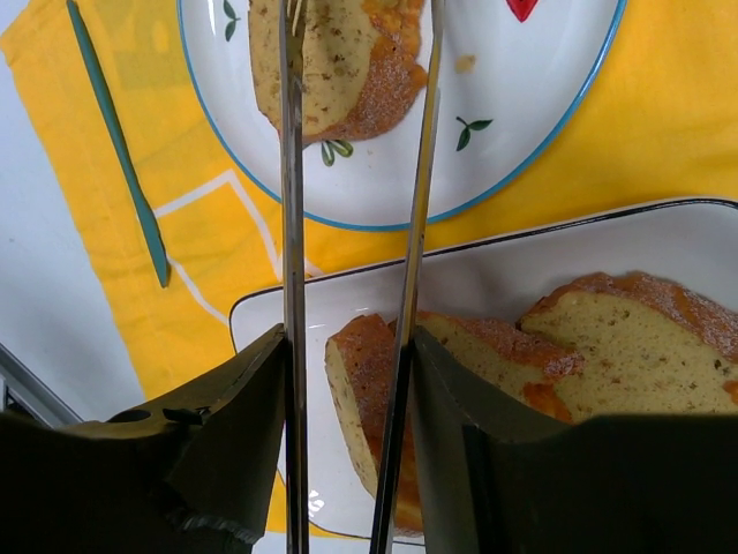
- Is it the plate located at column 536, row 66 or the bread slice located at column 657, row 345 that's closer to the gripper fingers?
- The bread slice
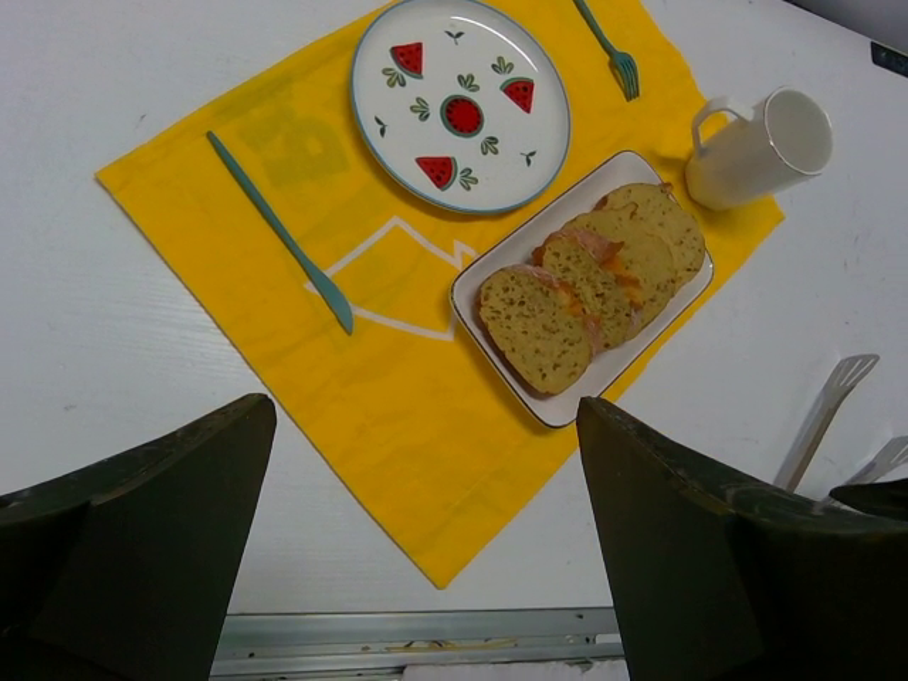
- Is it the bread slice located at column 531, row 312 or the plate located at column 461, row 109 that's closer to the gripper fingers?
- The bread slice
